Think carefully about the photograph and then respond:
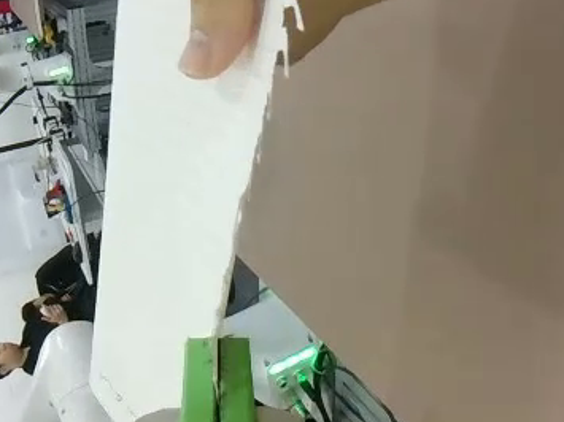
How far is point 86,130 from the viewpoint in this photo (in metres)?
2.324

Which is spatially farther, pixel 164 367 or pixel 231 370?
pixel 164 367

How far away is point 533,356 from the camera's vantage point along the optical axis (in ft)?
1.018

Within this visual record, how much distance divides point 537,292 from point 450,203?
80 mm

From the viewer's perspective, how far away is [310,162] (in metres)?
0.484

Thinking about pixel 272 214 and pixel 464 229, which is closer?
pixel 464 229

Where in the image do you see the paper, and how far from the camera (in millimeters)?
(181, 137), 187 millimeters

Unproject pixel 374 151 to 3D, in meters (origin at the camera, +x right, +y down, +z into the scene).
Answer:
(0.065, -0.042, 0.403)

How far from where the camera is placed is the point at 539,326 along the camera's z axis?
302 millimetres

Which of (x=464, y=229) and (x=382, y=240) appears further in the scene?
(x=382, y=240)

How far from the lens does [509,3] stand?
267mm

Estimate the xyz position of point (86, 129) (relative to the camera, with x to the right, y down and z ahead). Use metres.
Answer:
(-0.821, -0.349, 2.324)

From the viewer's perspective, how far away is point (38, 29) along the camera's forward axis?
1988 mm

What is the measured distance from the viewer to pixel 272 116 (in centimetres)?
52.3

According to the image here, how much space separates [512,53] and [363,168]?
0.543ft

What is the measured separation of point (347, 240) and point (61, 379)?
509 millimetres

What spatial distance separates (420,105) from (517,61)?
3.31 inches

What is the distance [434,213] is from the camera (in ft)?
1.189
